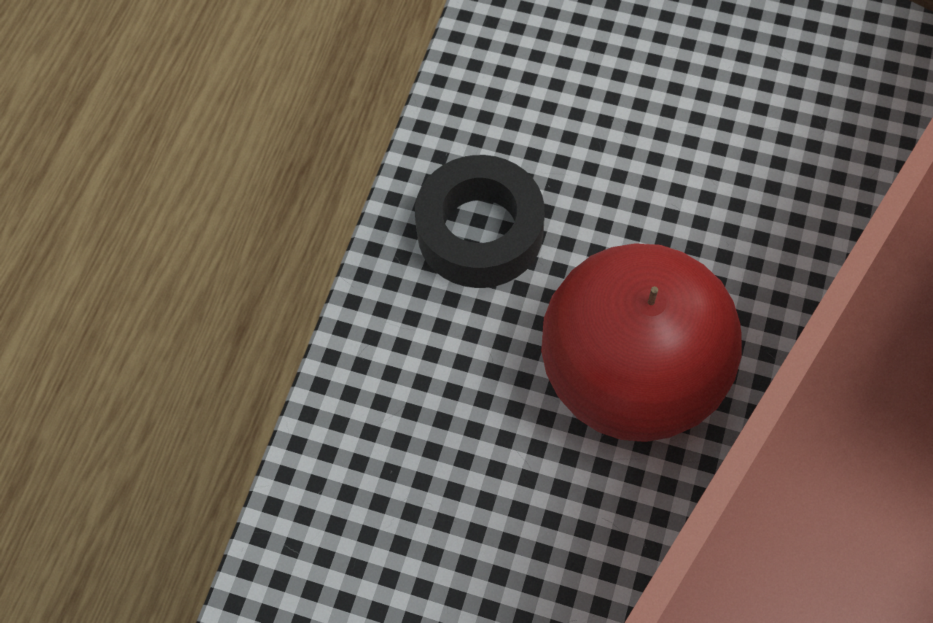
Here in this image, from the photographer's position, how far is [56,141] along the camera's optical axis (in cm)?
125.9

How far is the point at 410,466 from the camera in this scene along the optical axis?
1.515 feet

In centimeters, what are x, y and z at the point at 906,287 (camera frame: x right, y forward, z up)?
(18.6, 48.7, 1.0)

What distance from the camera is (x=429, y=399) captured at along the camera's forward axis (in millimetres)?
474

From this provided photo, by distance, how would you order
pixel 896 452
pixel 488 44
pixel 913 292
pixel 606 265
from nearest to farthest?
pixel 606 265 → pixel 896 452 → pixel 913 292 → pixel 488 44

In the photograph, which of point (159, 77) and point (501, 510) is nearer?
point (501, 510)

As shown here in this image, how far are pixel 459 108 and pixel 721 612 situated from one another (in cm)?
25.1

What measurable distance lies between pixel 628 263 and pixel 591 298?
0.019 meters

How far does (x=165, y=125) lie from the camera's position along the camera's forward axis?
126.5 centimetres

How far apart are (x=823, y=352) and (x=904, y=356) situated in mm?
33

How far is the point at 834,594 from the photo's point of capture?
17.05 inches

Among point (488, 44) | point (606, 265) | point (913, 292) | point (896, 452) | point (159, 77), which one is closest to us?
point (606, 265)

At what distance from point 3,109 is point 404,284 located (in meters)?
0.947

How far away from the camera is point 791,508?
0.447 meters

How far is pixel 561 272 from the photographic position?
497 mm

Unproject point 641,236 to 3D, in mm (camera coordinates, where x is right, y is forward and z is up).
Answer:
(77, 504, 33)

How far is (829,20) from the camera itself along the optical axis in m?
0.551

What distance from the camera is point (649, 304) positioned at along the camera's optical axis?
1.352 ft

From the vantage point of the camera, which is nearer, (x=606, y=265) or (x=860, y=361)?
(x=606, y=265)

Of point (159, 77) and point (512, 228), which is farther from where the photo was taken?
point (159, 77)

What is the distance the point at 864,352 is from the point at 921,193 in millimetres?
83

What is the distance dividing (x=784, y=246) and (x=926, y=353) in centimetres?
7.3

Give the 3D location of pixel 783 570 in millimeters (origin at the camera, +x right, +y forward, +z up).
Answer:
(120, 437, -98)
